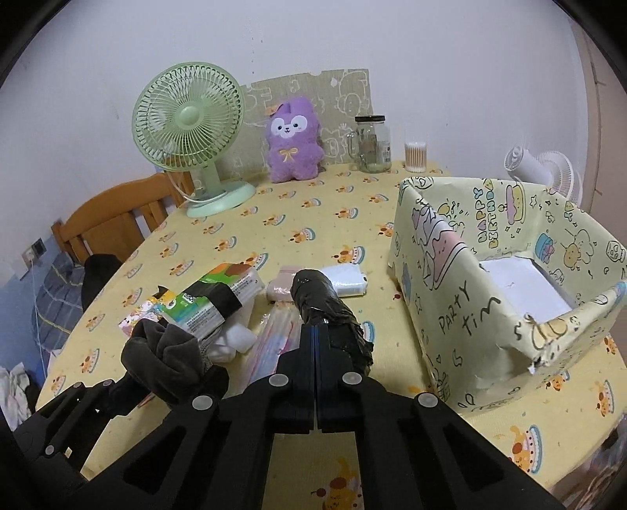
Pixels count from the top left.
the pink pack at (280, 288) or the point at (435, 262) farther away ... the pink pack at (280, 288)
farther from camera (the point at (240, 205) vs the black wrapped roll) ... the point at (240, 205)
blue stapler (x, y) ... not in frame
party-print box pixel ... (450, 298)
